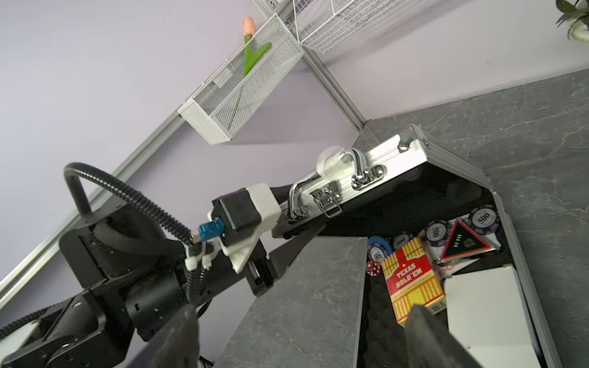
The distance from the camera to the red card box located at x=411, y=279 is 34.4cm.
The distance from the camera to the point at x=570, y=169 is 35.2cm.
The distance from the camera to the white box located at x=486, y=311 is 26.7cm.
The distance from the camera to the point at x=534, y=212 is 35.2cm.
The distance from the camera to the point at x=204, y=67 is 67.5cm.
